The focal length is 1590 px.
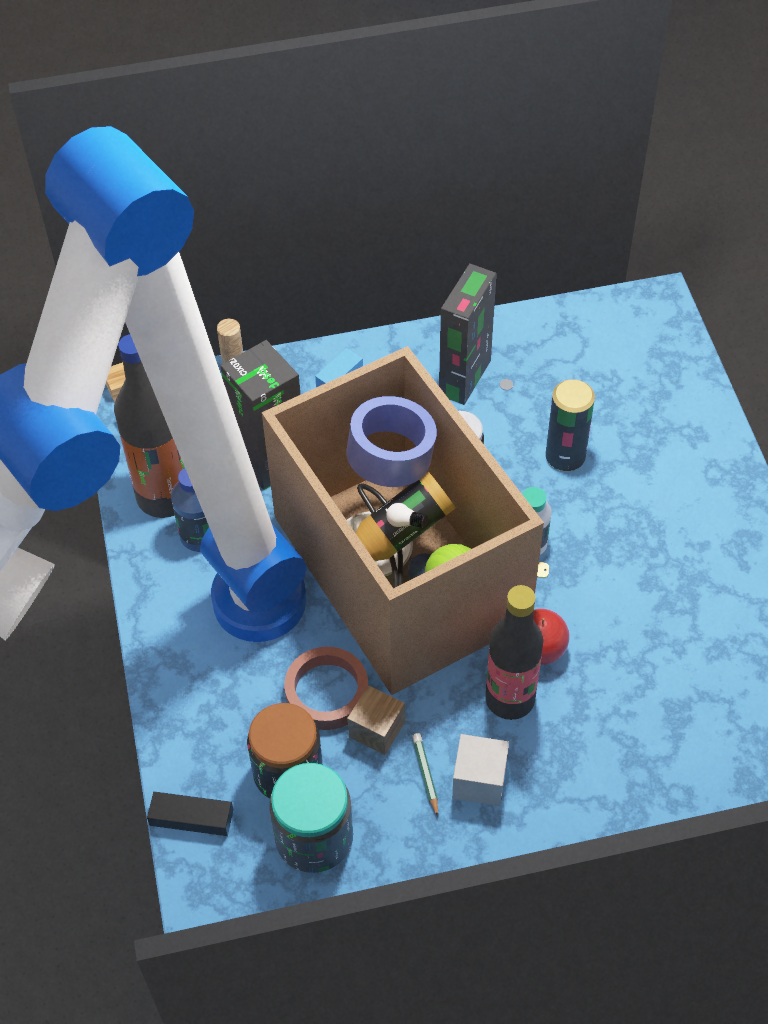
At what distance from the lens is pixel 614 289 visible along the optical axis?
227.4cm

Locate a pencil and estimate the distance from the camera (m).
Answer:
[425,771], 1.845 m

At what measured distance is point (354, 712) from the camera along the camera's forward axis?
1845 mm

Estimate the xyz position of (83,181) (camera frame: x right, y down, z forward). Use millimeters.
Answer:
(-248, -273, 1317)

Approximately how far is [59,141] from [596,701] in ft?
3.326

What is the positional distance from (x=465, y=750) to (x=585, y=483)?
0.447 m

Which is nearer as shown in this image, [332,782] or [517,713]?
[332,782]

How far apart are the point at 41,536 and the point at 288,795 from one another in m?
1.476

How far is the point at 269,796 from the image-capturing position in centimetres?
182.8

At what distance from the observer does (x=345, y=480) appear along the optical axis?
2.062 m

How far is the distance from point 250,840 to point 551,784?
0.352 metres

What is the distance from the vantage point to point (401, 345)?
7.285ft

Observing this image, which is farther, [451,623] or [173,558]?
[173,558]

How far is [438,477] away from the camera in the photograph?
2009 millimetres

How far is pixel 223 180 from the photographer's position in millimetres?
2235

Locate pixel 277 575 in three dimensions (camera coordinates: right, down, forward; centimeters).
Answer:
(-12.5, 7.4, 186.6)

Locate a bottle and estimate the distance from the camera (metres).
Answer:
[145, 437], 1.920 metres

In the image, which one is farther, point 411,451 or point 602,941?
point 411,451

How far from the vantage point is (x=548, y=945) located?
67.37 inches
